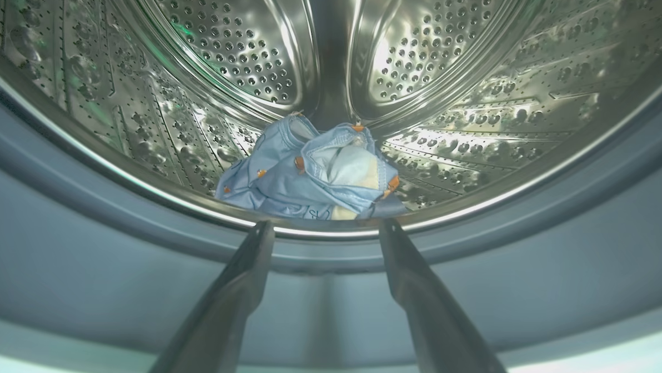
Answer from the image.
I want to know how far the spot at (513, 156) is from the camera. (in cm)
~29.3 cm.
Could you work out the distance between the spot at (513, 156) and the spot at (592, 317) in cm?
~21.9 cm.
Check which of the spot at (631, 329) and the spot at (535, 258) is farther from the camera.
The spot at (535, 258).
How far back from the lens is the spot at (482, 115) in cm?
~34.9 cm.
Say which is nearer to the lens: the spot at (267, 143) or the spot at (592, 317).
The spot at (592, 317).
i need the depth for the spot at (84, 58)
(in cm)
~25.6 cm.
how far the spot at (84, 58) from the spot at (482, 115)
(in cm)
~44.9 cm.
